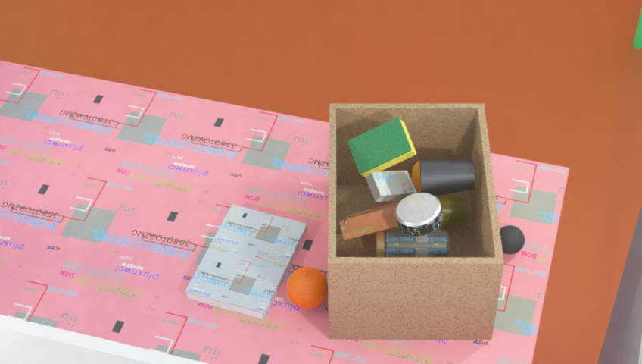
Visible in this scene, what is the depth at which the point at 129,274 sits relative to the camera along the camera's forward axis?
227.8 centimetres

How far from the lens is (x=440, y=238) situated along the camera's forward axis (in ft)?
7.382

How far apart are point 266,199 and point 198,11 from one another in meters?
1.704

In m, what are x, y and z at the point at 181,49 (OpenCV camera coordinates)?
(-0.456, -0.431, 3.836)

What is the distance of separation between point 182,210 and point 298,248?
0.260 meters

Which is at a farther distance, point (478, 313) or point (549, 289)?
point (549, 289)

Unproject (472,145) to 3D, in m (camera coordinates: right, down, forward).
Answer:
(0.301, -0.073, 2.341)

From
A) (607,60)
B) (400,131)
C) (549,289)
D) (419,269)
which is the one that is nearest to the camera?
(419,269)

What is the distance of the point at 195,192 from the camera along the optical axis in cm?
242.4

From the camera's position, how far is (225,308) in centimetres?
221.8

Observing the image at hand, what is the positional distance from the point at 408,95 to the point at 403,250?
148.5cm

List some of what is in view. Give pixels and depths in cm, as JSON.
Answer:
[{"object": "cup", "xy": [446, 176], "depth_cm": 218.0}, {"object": "ball", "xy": [512, 239], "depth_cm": 226.3}]

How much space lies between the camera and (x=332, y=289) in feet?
6.756

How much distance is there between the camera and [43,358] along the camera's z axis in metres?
1.675

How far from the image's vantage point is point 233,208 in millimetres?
2365

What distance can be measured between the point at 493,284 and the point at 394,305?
0.181m

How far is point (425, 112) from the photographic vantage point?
227.8 centimetres

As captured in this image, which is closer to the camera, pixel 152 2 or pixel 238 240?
pixel 238 240
